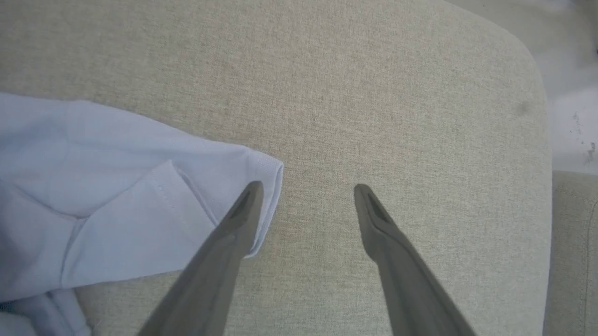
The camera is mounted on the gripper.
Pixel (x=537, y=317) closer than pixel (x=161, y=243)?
no

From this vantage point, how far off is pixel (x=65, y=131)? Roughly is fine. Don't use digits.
one hundred twenty-two millimetres

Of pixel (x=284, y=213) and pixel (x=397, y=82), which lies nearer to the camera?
pixel (x=284, y=213)

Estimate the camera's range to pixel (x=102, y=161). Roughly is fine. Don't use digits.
one hundred twenty-four millimetres

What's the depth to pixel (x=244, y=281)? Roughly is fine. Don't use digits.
one hundred forty-four millimetres

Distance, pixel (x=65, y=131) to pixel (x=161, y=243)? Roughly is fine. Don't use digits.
eighty-two millimetres

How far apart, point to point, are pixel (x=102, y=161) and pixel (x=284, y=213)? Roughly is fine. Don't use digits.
one hundred ten millimetres

